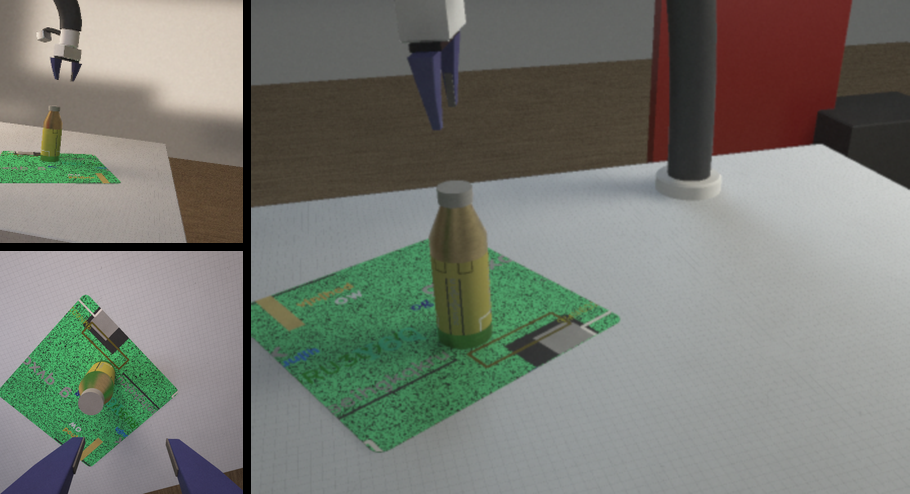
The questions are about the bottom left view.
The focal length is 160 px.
camera depth of point [206, 372]	339 mm
closer to camera (point [41, 409] vs the bottle near [97, 387])	the bottle near [97, 387]
farther from viewpoint point [18, 474] vs point [79, 403]	point [18, 474]
